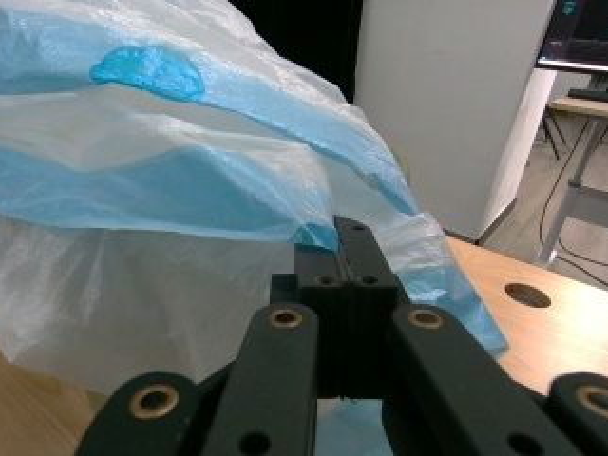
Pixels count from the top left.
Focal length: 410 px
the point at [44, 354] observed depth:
152mm.
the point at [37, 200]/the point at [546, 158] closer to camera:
The point at [37, 200].
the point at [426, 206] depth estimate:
1975mm.
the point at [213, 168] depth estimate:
102mm.
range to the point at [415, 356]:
61mm.
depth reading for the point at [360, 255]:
92mm.
